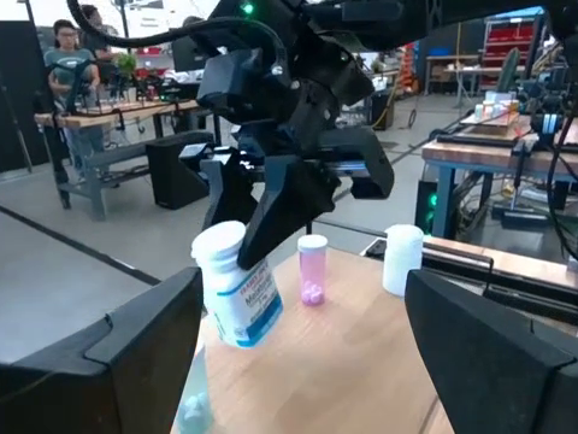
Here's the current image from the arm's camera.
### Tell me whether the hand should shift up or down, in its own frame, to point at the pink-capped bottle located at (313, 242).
down

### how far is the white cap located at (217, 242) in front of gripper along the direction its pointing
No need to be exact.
15 cm

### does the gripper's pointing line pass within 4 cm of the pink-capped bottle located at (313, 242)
nope

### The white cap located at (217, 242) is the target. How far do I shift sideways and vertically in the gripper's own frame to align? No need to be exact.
left 5 cm, down 5 cm

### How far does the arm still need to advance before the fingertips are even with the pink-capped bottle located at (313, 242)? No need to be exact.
22 cm

